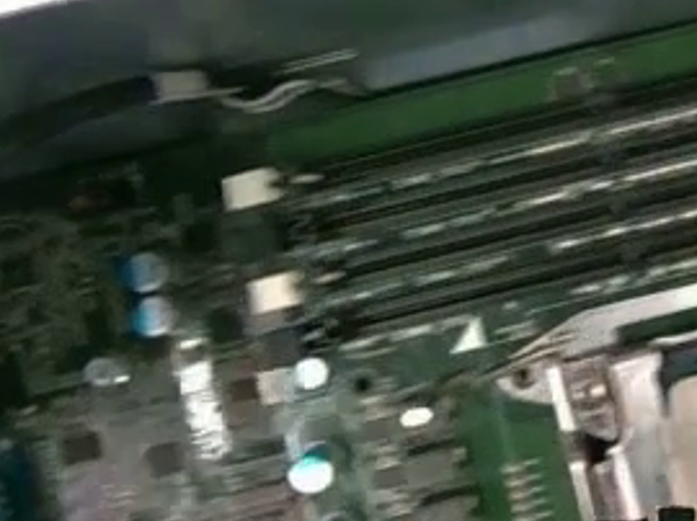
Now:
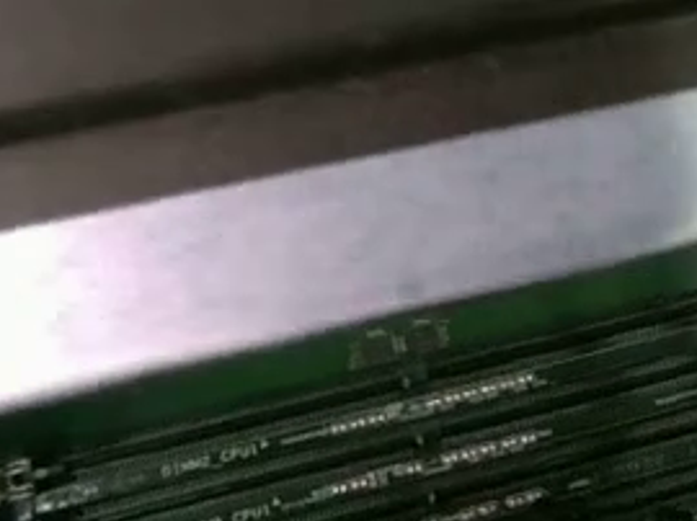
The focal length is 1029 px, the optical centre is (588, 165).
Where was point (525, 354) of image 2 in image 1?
[696, 88]
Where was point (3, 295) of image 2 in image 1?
out of view
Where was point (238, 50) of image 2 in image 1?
out of view
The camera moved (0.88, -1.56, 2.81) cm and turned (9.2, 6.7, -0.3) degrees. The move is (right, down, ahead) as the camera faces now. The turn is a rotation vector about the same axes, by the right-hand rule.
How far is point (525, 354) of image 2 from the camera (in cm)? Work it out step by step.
Match in image 1: (696, 88)
Lens distortion: small
Corrected for the turn = (696, 88) rotated by (-9.2, -6.7, 0.3) degrees = (575, 254)
Shift in y = 254 - 354 = -100 px
Pixels from centre = 254 - 165 = 89 px
Depth = (focal length · move down - pixels from centre · move ahead) / shift = (1029 · (-1.56) - 89 · 2.81) / (-100) = (-1605.24 - 250.09) / (-100) = -1855.33 / (-100) = 18.6 cm
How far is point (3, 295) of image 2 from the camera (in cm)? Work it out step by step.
Match in image 1: out of view, so can't triangulate
Estimated depth ≈ 3.8 cm
